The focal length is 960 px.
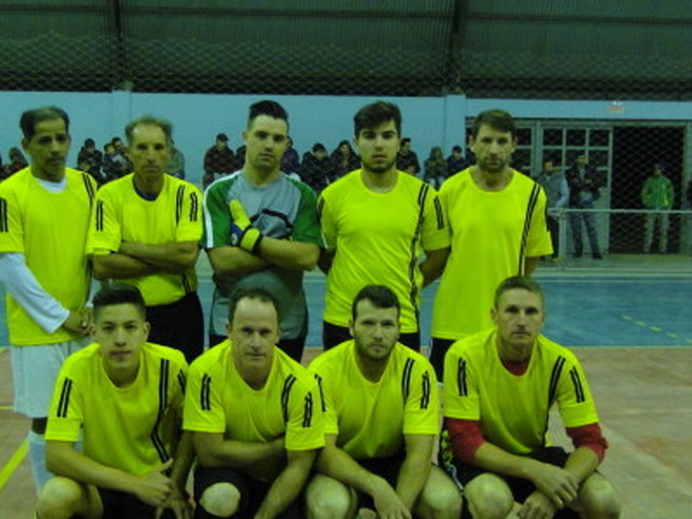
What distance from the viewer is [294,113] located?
63.5 ft

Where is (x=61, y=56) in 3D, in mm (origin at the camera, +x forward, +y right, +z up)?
(19138, -5755, 4114)

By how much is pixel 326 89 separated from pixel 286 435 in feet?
54.4

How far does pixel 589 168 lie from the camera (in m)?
19.9

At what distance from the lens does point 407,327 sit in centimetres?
461

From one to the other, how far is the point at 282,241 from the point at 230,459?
104 centimetres

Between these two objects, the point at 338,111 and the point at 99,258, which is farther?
the point at 338,111

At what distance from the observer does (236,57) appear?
1950cm

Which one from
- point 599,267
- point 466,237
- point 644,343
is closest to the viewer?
point 466,237

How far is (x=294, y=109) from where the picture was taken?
63.6 ft

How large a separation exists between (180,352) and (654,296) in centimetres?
990

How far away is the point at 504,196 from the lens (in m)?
4.69

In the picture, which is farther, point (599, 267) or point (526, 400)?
point (599, 267)

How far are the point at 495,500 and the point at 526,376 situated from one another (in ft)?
1.81

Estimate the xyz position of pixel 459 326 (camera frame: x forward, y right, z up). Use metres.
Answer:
(4.71, 0.55, -0.32)

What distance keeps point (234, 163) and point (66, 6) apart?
5.27 metres

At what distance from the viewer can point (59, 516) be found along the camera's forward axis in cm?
364

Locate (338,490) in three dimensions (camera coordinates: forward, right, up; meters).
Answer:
(3.82, -0.03, -0.92)

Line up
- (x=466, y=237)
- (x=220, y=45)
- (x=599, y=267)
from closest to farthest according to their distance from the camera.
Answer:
(x=466, y=237)
(x=599, y=267)
(x=220, y=45)

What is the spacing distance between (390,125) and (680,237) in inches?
596

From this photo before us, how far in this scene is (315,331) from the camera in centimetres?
983

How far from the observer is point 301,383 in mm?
3875

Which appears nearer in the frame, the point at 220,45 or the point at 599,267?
the point at 599,267
